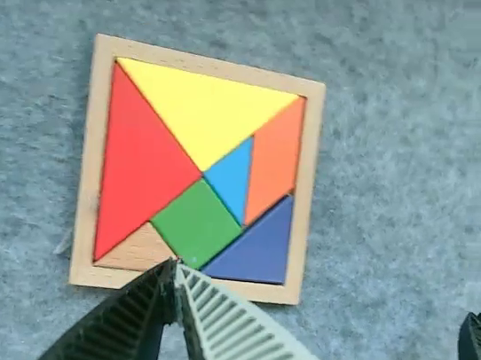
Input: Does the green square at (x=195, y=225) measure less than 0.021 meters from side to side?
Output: no
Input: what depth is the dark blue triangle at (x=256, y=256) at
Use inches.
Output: 8.4 inches
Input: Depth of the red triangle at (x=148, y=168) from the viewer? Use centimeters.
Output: 19.7 centimeters
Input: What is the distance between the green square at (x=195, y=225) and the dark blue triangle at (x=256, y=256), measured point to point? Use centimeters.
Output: 3.8 centimeters
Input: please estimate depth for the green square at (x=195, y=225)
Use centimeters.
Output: 20.3 centimeters
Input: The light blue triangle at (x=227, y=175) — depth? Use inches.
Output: 8.1 inches
